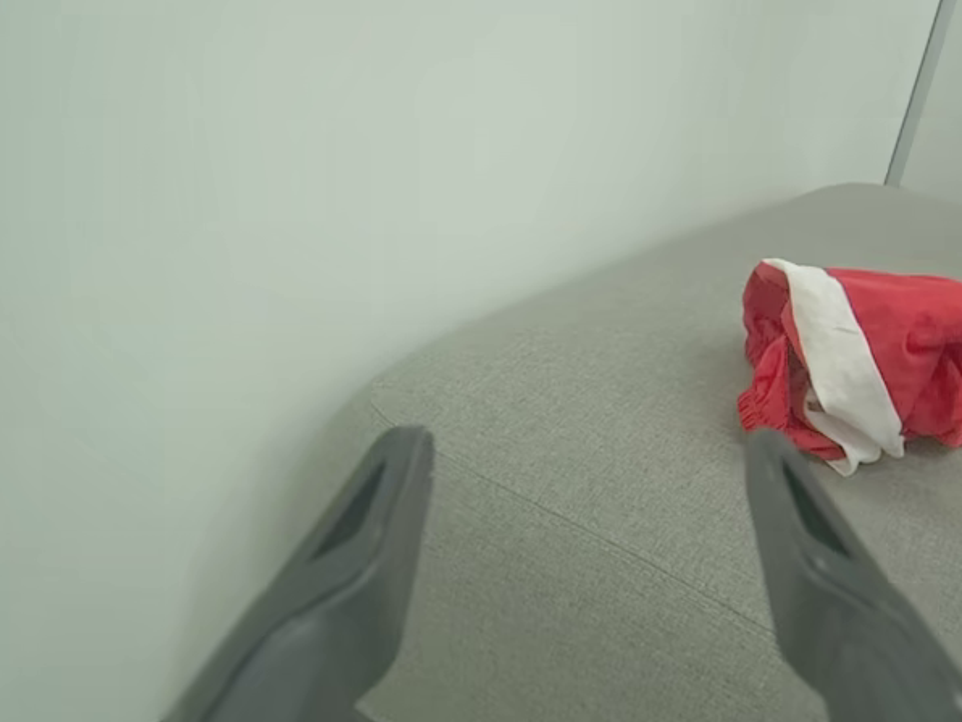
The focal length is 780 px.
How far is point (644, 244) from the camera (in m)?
0.918
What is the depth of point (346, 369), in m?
0.605
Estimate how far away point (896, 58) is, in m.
1.446
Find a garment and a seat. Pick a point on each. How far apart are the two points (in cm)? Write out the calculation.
Garment: pixel (886, 357), depth: about 42.1 cm
Seat: pixel (675, 567), depth: about 41.4 cm
Difference across the image: about 16.0 cm
Depth difference = 42.1 - 41.4 = 0.7 cm
Distance = sqrt(difference across the image^2 + depth difference^2) = sqrt(16.0^2 + 0.7^2) = 16.0 cm
